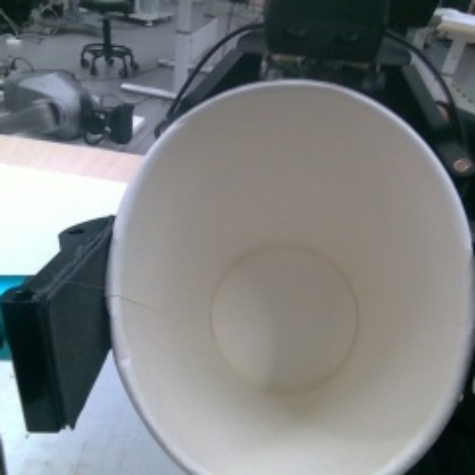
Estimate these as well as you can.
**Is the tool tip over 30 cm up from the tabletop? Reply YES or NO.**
NO.

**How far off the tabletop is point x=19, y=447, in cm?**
0.0 cm.

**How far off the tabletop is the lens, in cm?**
24.3 cm.

